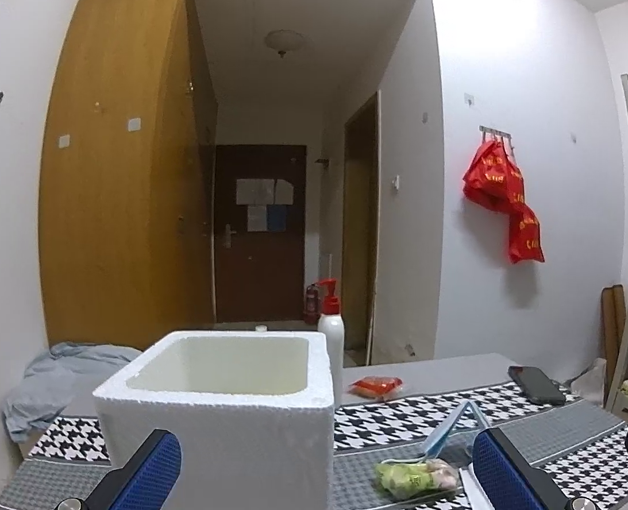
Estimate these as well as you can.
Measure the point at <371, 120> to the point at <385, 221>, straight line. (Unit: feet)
roughly 3 ft
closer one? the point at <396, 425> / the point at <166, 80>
The point at <396, 425> is in front.
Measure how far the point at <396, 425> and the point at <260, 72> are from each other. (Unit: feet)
I get 11 ft.
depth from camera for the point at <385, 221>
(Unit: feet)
Roughly 7 ft.
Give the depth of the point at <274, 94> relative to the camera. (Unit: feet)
About 12 ft from the camera.
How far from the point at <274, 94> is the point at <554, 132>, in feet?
I get 10 ft.
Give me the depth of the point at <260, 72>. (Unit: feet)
About 10 ft from the camera.
